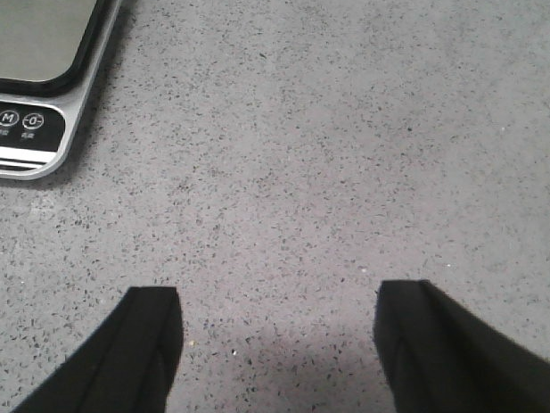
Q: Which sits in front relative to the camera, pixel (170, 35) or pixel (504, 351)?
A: Pixel (504, 351).
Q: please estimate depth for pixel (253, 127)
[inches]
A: About 12.4 inches.
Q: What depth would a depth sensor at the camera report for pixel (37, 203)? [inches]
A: About 10.3 inches.
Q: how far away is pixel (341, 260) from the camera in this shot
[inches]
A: About 10.7 inches.
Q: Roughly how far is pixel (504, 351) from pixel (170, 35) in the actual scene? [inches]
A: About 13.3 inches.
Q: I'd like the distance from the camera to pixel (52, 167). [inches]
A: About 9.9 inches.
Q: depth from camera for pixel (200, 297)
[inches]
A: About 9.8 inches.
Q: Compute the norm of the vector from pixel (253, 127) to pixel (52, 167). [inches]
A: About 5.2 inches.
